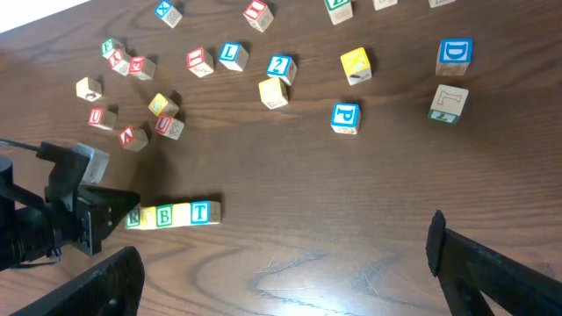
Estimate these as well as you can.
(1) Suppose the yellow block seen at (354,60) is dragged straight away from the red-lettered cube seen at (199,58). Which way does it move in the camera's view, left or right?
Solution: right
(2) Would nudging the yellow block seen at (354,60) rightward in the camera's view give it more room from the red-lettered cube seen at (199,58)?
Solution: yes
